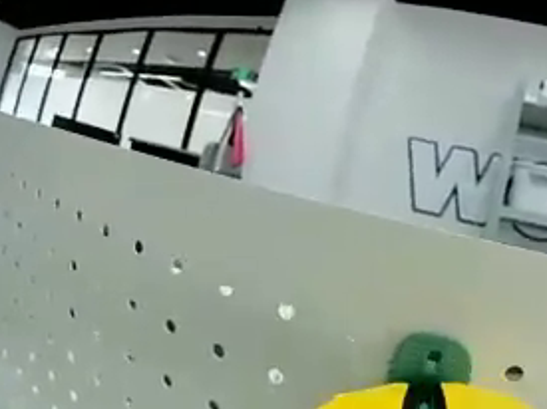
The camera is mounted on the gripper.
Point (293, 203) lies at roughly 14 cm from the camera.
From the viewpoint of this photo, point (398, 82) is 258 cm away.
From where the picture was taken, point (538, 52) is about 216 cm away.
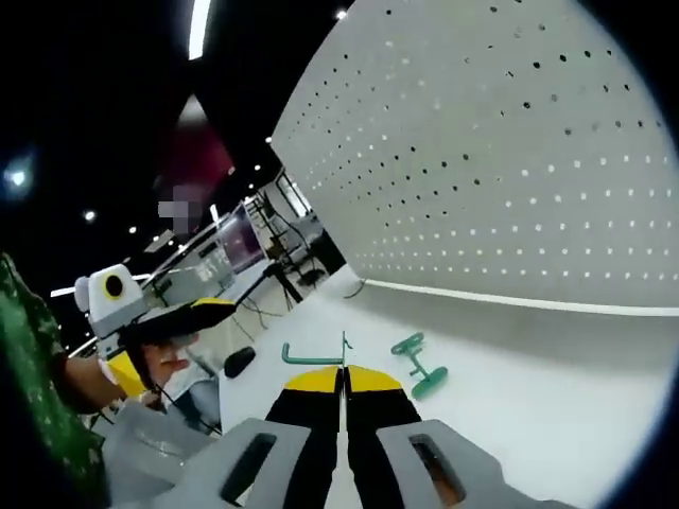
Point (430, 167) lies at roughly 20 cm from the camera.
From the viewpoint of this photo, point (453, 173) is 18 cm away.
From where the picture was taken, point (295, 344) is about 43 cm away.
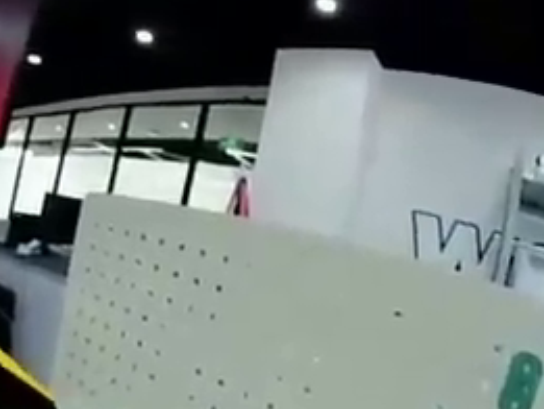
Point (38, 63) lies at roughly 445 cm from the camera.
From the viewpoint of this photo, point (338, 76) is 285 cm away.
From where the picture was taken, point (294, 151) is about 287 cm away.
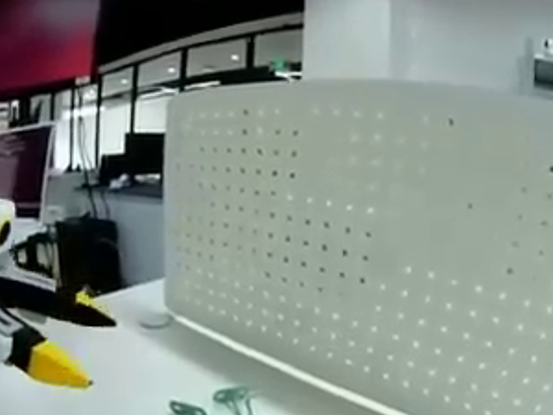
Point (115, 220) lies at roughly 257 cm from the camera.
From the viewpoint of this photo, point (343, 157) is 42 cm away.
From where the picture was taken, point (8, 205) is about 27 cm away.
